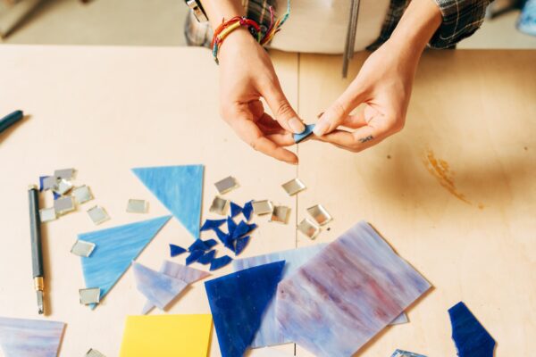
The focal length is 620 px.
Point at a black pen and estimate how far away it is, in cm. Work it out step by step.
Location: (36, 245)
Edge pixels: (32, 185), (41, 313)
Apparent size = √((41 - 32)² + (313 - 185)²) = 128 px
Real size ≈ 16.4 cm
Distance = focal length · real size / apparent size = 620 · 16.4 / 128 = 79.4 cm
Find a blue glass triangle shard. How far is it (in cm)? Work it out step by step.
Location: (116, 251)
Edge pixels: (85, 279), (171, 216)
Apparent size = √((171 - 85)² + (279 - 216)²) = 107 px
Real size ≈ 13.7 cm
Distance = focal length · real size / apparent size = 620 · 13.7 / 107 = 79.4 cm
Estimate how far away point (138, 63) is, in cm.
96.9
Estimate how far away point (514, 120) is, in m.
0.893
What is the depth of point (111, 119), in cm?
91.1
